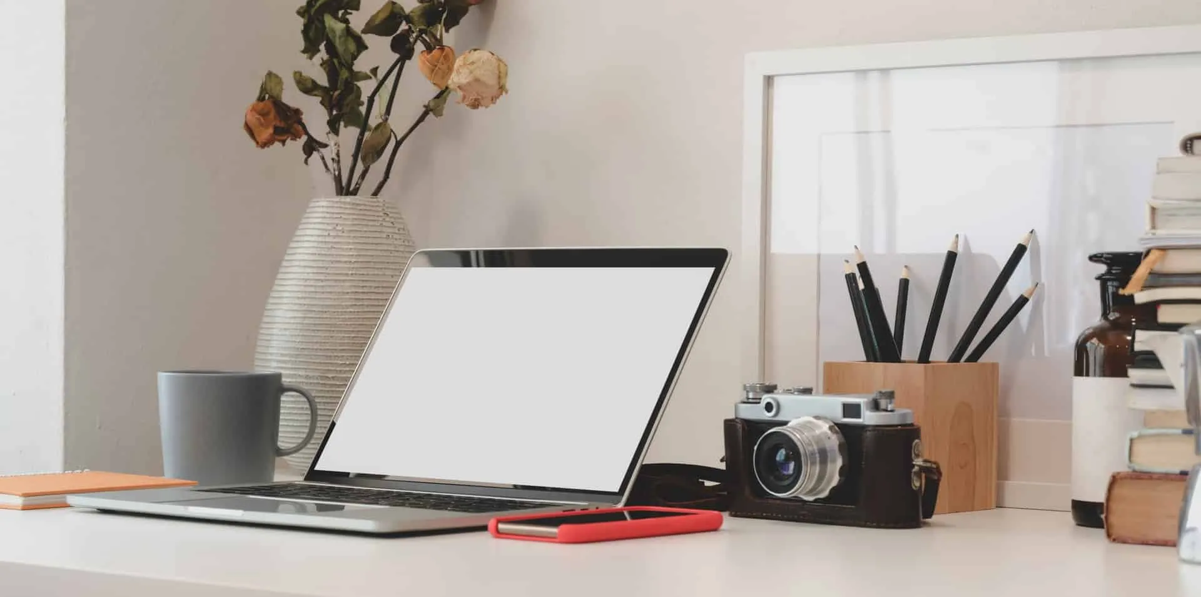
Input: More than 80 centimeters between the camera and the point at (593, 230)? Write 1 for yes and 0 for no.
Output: 1
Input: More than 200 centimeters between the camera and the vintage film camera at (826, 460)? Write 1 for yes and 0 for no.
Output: 0
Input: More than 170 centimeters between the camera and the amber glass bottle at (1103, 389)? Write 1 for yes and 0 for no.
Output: 0
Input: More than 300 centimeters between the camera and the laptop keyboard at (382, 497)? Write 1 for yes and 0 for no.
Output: 0
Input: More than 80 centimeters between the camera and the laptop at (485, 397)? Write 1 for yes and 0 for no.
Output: 1
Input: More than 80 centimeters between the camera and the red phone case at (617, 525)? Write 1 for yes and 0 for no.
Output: 1
